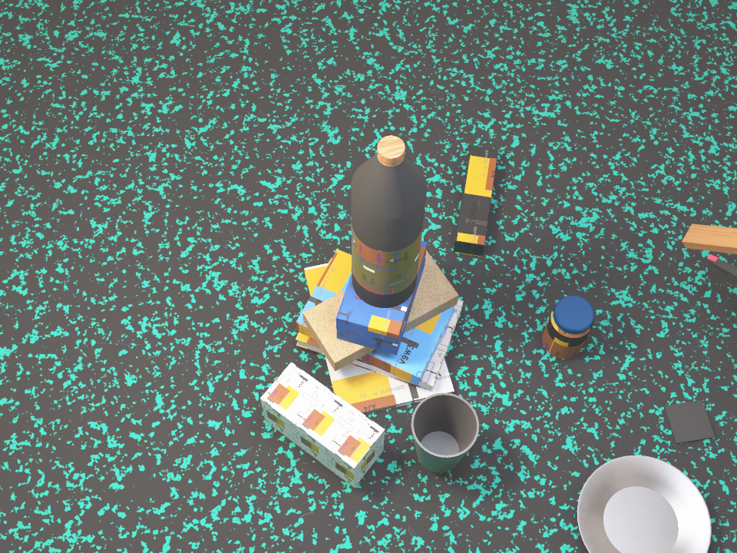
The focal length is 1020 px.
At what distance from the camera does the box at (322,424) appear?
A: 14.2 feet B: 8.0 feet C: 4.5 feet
C
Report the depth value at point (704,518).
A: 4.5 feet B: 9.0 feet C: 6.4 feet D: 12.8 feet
A
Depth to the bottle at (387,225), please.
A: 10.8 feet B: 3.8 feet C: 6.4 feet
B
